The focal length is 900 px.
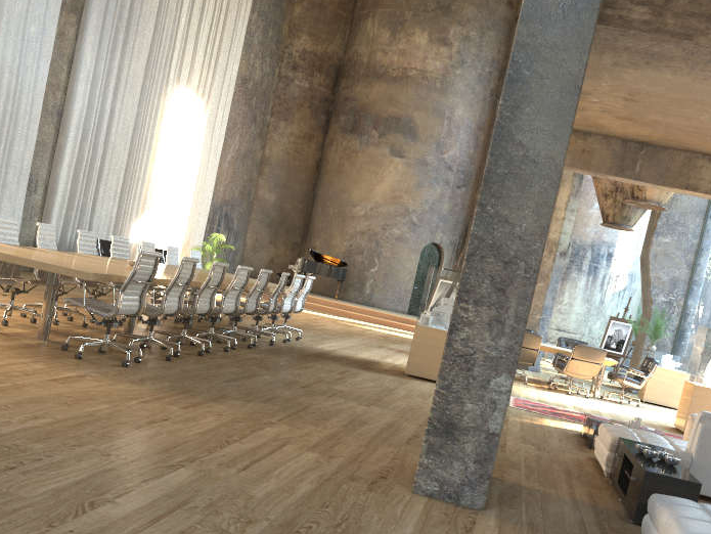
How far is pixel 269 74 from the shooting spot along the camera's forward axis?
2694 cm

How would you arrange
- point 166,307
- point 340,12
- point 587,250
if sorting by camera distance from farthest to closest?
1. point 340,12
2. point 587,250
3. point 166,307

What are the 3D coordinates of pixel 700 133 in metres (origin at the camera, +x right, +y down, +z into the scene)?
(4.32, -1.66, 11.33)

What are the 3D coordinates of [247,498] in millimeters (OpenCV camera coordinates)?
(-546, 1164, 4451)

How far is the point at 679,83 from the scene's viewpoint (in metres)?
9.41

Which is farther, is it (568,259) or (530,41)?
(568,259)

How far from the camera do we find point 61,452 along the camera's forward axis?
4.60 meters

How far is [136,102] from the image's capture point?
18651mm

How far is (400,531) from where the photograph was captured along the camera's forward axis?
4.43 m

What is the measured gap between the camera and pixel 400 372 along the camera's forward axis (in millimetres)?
12444

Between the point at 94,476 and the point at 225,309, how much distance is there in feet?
20.9

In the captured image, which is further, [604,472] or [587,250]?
[587,250]

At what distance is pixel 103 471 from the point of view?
4421 millimetres

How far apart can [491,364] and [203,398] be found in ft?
8.95

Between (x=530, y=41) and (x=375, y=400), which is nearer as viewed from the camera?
(x=530, y=41)

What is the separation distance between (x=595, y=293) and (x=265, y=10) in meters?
12.2

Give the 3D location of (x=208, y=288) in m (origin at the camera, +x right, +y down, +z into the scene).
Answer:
(-1.59, 0.25, 9.80)

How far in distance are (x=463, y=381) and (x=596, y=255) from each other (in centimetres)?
2149

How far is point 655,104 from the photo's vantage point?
10477mm

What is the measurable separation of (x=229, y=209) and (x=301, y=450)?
20.4 meters

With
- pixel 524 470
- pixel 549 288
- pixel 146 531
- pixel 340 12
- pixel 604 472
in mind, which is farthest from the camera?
pixel 340 12

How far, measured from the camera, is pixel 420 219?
88.4 feet

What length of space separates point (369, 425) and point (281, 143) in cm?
2127
